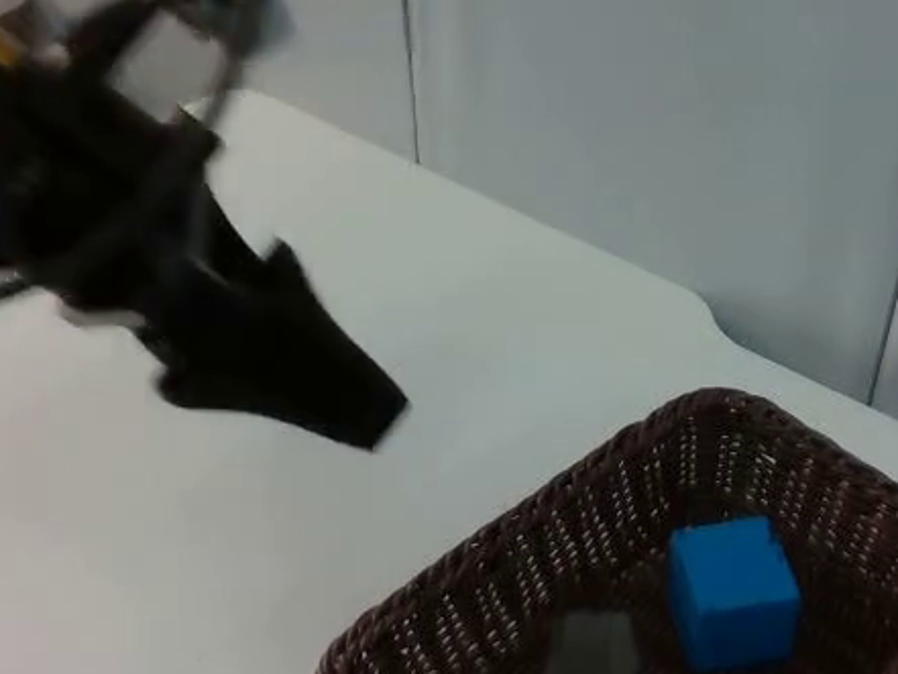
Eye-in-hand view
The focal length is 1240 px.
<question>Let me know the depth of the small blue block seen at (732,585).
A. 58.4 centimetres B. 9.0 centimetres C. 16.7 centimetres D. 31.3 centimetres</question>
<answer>A. 58.4 centimetres</answer>
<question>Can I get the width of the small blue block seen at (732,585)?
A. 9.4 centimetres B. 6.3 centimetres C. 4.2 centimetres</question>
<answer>B. 6.3 centimetres</answer>
